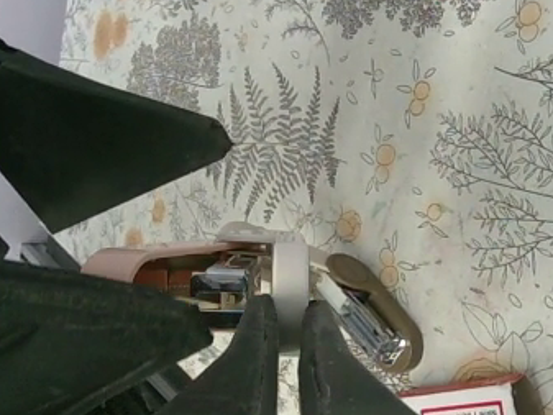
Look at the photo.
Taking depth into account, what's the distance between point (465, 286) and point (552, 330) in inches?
1.7

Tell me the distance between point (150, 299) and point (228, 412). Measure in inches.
2.2

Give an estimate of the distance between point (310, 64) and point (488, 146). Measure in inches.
5.3

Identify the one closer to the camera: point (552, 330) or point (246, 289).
point (246, 289)

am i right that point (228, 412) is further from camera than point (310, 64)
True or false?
false

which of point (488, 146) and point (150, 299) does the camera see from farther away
point (488, 146)

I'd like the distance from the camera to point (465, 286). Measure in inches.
11.0

